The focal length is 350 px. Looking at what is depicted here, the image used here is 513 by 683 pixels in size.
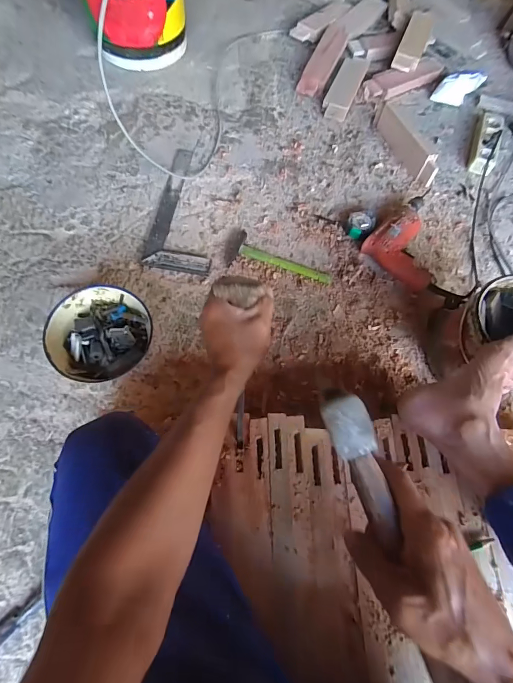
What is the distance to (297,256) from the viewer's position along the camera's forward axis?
815mm

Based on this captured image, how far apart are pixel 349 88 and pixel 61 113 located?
815mm

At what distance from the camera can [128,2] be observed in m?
0.884

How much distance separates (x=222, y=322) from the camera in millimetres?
397

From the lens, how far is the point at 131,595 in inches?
9.96

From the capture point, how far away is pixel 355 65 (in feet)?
3.475

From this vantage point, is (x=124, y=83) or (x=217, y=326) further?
(x=124, y=83)

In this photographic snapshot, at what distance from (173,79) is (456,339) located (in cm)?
105.7

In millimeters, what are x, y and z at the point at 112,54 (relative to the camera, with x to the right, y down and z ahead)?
(-417, -831, 1017)

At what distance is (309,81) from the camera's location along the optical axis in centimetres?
102.5

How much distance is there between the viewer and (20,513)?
1.932ft

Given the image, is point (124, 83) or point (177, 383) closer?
point (177, 383)

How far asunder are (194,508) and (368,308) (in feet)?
1.936

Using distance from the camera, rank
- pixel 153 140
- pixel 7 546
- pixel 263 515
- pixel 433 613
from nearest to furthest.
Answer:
1. pixel 433 613
2. pixel 263 515
3. pixel 7 546
4. pixel 153 140

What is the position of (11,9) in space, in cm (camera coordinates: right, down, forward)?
(-79.4, -108.0, 113.9)

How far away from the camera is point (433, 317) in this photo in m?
0.760

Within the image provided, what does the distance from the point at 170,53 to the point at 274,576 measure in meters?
1.371

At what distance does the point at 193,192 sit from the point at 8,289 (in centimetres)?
46.9

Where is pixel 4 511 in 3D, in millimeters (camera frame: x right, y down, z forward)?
(-423, 286, 590)

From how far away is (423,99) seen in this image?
103.4 centimetres

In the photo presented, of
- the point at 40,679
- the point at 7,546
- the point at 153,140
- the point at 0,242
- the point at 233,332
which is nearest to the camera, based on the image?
the point at 40,679

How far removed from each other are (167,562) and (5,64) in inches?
55.46

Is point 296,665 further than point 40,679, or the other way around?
point 296,665
